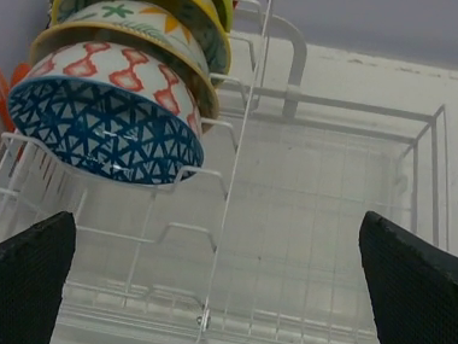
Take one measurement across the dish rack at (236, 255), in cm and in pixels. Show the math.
Real size ≈ 37.0 cm
Edge pixels: (139, 338), (297, 31)
Size in pixels = √((297 - 139)² + (338 - 31)²) = 345 px
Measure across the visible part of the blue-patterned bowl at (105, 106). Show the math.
Real size ≈ 9.9 cm
Edge pixels: (17, 84), (199, 135)
Size in pixels = √((199 - 17)² + (135 - 84)²) = 189 px
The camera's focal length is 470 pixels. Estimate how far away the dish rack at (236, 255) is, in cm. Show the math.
Depth = focal length × real size / size in pixels = 470 × 37.0 / 345 = 50.4 cm
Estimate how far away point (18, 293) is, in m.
0.105
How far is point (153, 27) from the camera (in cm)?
26.2
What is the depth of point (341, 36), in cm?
68.2
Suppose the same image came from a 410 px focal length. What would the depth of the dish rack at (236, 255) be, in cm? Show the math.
Depth = focal length × real size / size in pixels = 410 × 37.0 / 345 = 44.0 cm
